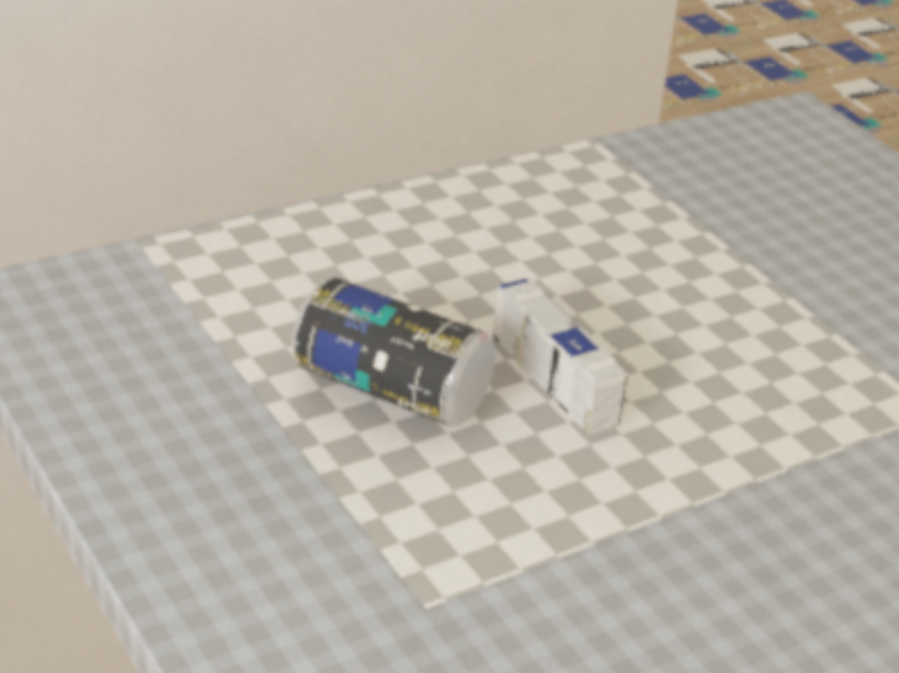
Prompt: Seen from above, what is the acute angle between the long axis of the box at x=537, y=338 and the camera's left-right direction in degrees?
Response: 60

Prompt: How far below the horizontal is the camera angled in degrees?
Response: 35

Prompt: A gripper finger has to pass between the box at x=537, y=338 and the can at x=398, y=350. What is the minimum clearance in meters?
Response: 0.037

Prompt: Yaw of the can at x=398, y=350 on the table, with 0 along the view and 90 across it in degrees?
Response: 64

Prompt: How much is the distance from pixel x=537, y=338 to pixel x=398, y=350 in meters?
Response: 0.110

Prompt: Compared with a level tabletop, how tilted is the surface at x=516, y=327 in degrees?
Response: 90

